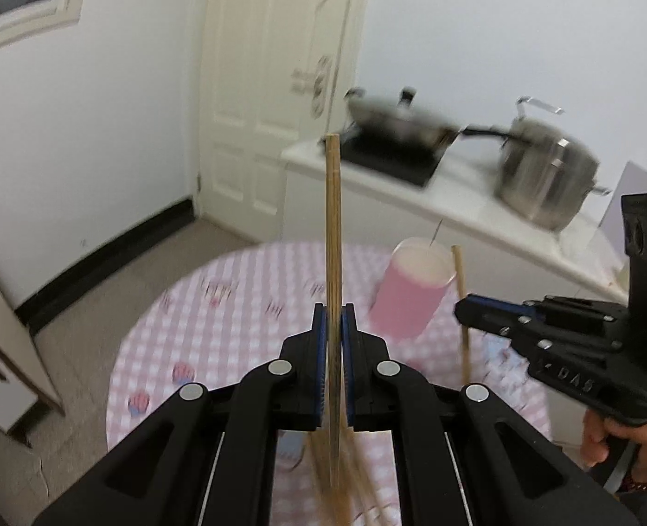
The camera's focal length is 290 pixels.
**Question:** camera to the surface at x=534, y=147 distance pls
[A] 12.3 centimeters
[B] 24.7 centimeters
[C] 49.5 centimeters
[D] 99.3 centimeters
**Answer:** [C] 49.5 centimeters

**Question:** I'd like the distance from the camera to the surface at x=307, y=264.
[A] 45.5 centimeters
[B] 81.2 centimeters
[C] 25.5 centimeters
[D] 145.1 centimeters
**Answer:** [A] 45.5 centimeters

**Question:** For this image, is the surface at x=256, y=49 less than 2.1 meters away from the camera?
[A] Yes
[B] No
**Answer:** [A] Yes

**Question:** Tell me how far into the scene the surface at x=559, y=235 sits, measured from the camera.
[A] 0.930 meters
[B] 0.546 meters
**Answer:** [B] 0.546 meters

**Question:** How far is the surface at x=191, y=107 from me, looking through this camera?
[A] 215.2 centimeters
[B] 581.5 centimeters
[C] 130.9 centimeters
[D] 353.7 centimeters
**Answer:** [C] 130.9 centimeters

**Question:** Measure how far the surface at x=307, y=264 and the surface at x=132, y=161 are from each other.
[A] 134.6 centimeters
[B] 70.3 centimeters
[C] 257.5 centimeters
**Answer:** [A] 134.6 centimeters

